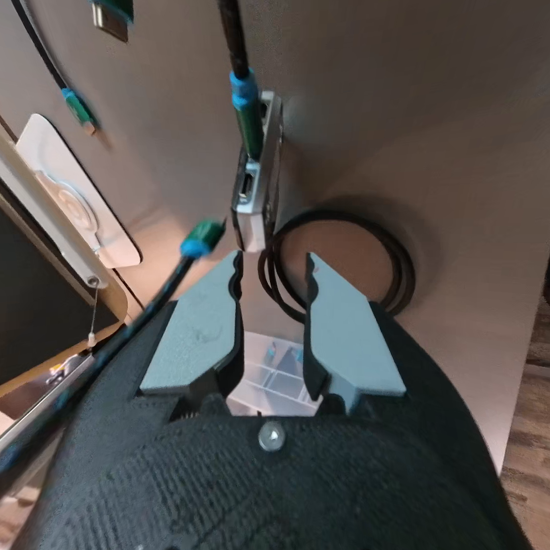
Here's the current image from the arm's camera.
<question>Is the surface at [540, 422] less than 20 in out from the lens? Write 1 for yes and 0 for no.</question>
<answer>0</answer>
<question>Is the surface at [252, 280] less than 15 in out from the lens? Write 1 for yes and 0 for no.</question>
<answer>1</answer>
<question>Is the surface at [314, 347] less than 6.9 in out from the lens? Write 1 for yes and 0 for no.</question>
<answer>1</answer>
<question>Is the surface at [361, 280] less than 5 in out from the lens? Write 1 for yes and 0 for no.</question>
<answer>0</answer>
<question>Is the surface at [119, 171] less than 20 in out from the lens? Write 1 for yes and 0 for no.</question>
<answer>1</answer>
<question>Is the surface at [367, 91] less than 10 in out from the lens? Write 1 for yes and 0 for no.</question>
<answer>1</answer>
